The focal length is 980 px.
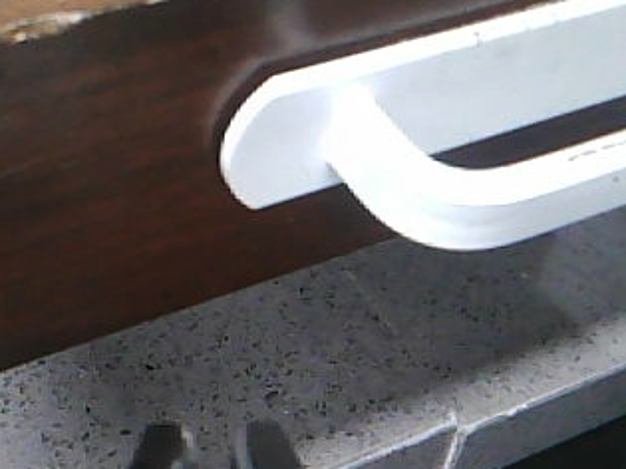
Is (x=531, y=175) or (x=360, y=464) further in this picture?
(x=360, y=464)

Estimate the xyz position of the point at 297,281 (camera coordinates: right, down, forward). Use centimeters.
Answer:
(-0.6, 1.7, 36.2)

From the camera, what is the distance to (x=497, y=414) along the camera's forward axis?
0.33 metres

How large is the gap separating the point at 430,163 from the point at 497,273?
213mm

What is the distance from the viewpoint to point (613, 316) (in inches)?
14.51

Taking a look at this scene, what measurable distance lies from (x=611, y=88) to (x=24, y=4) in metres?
0.13

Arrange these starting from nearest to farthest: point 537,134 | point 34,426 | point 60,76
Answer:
point 60,76
point 537,134
point 34,426

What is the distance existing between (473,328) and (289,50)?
21.1cm

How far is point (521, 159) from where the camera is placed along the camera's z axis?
0.21 metres

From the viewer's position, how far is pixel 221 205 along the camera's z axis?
0.598 feet

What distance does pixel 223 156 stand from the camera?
0.560ft

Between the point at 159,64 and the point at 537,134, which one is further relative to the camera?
the point at 537,134

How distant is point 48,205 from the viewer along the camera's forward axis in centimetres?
15.9

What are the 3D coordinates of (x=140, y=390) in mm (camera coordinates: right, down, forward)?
(-57, 51, 319)

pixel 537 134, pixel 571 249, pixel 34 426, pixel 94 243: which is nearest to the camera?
pixel 94 243

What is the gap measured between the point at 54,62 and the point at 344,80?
0.05 metres

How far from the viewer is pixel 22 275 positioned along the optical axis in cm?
16.7

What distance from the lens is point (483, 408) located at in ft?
1.09

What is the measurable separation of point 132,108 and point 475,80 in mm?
69

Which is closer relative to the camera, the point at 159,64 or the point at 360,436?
the point at 159,64

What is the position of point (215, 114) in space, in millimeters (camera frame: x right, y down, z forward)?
(-17, -20, 165)

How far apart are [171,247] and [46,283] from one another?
0.081 ft

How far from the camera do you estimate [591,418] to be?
367 mm
